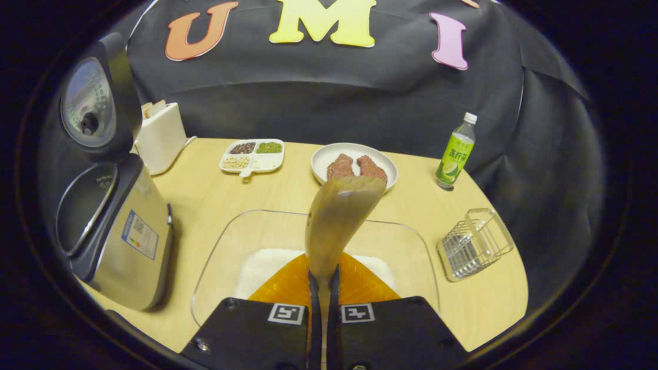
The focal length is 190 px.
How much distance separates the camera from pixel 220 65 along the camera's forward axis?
1.463ft

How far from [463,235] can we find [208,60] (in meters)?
0.886

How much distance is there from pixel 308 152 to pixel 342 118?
22.8cm

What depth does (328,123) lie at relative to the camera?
25.34 inches

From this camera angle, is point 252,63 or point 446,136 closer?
point 252,63

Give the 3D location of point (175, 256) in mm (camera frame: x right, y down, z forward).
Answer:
(-257, 143, 218)

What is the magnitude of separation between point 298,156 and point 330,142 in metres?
0.233

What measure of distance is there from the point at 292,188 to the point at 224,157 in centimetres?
22.1

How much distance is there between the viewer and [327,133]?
0.669m

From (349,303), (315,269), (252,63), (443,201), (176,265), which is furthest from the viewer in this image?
(252,63)

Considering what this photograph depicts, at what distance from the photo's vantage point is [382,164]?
1.561ft

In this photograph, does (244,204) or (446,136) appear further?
(446,136)

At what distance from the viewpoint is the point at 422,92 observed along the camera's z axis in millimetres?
557

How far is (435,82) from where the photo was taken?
52.4 centimetres

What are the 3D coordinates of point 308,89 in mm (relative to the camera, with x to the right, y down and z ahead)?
(-66, -363, 559)

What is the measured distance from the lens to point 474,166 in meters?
0.722

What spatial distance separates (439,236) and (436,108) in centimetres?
56.6

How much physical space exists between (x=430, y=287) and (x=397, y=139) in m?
0.611

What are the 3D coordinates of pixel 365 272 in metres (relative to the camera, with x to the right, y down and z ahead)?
(0.025, 0.066, 0.113)

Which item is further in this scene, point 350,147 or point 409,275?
point 350,147

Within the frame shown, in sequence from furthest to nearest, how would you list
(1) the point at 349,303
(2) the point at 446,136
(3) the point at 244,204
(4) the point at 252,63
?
(2) the point at 446,136
(4) the point at 252,63
(3) the point at 244,204
(1) the point at 349,303

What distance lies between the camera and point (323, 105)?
1.965ft

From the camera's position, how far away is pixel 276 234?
288mm
